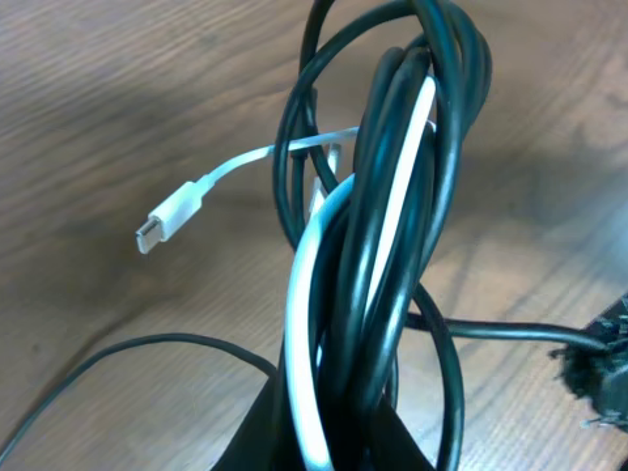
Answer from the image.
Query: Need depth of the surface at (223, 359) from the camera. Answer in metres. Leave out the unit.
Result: 0.271
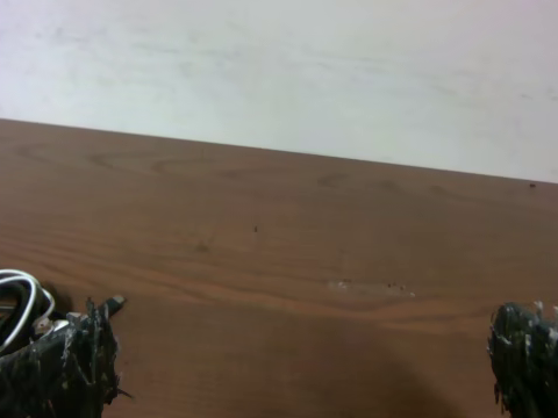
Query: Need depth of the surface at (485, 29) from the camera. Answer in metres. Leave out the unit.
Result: 0.503
